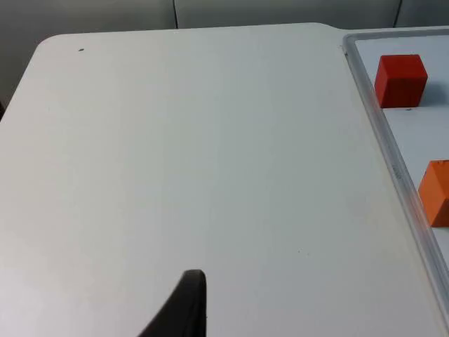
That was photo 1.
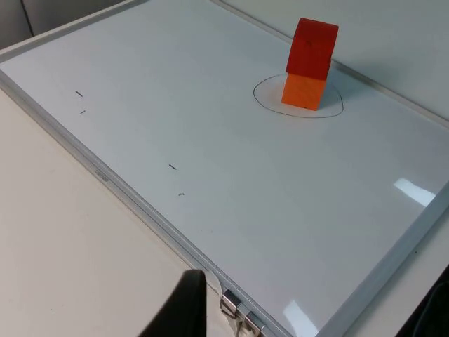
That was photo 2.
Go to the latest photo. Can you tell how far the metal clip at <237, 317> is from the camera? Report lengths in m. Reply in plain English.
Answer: 0.396 meters from the camera.
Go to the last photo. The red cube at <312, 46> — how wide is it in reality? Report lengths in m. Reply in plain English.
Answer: I'd put it at 0.047 meters.
